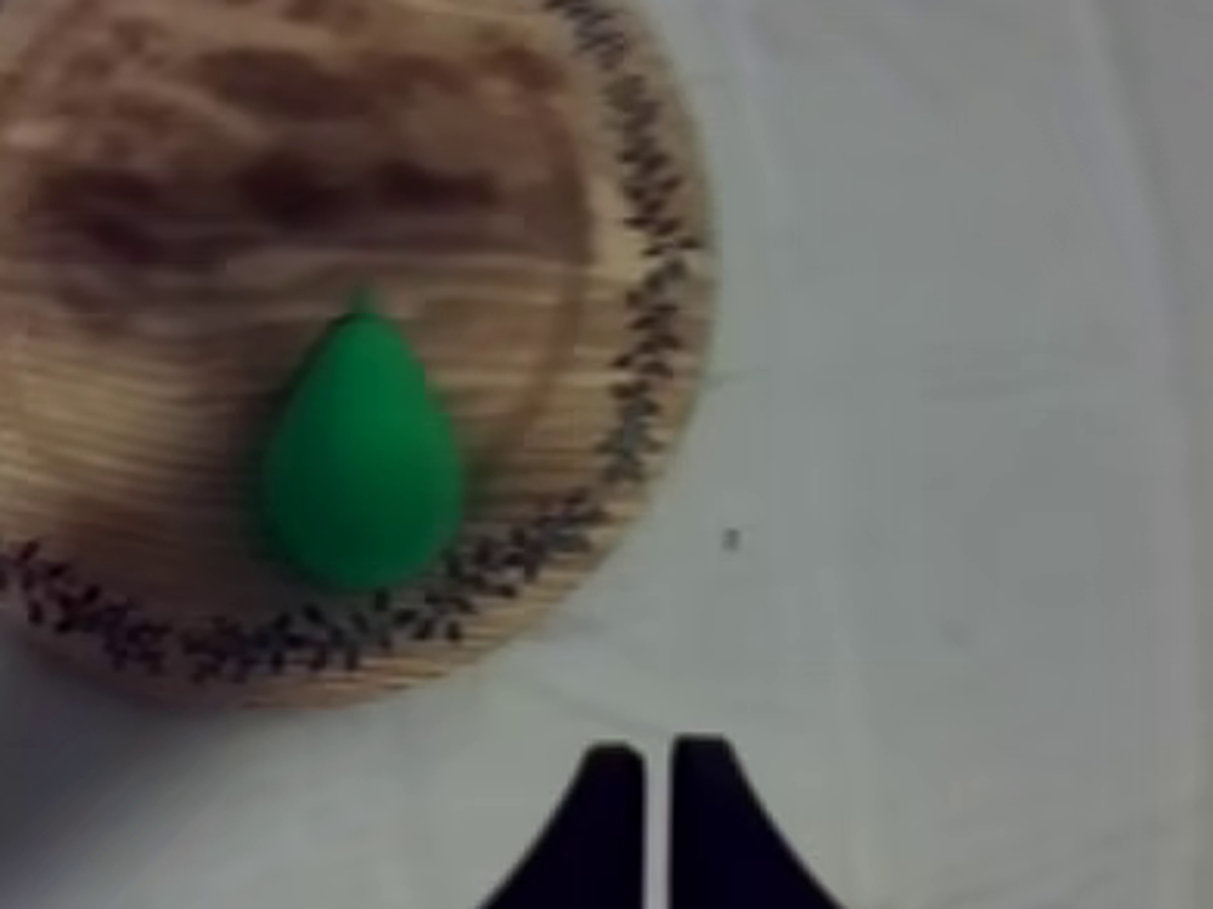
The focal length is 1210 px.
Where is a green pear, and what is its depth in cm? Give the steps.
Pixel: (364, 457)
Edges: (289, 564), (429, 386)
Span in pixels = sqrt((429 - 289)^2 + (564 - 386)^2) = 226 px
Real span: about 6.6 cm
Distance from the camera = focal length * real span / span in pixels = 1210 * 6.6 / 226 = 35.3 cm
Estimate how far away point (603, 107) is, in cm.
40.0
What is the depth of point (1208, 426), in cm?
52.5
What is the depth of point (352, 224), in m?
0.37
